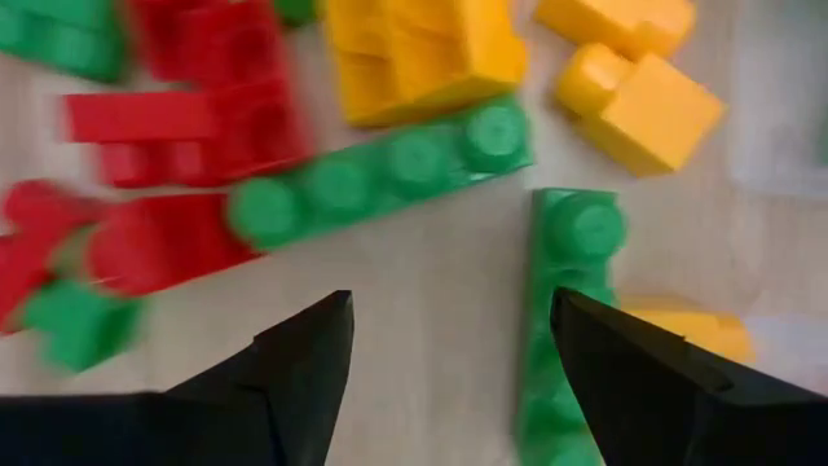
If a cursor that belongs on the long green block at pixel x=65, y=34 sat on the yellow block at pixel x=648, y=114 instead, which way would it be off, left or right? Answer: right
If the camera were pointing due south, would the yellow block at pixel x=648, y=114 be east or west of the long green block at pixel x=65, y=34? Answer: west
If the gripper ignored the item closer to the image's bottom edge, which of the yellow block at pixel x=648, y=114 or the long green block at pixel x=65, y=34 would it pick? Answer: the long green block
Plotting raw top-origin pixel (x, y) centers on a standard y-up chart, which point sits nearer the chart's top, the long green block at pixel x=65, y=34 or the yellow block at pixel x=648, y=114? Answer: the yellow block
